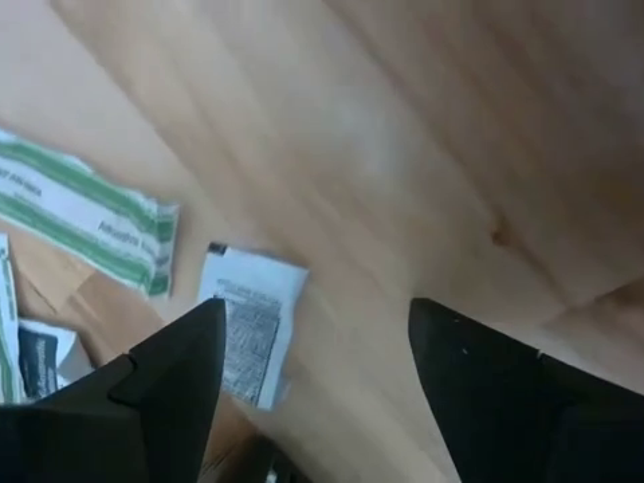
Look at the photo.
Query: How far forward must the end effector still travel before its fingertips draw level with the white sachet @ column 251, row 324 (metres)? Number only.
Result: 0.008
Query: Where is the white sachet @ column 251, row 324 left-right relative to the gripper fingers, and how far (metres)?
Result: left 0.018
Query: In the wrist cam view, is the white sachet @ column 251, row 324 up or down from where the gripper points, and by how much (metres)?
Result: down 0.006
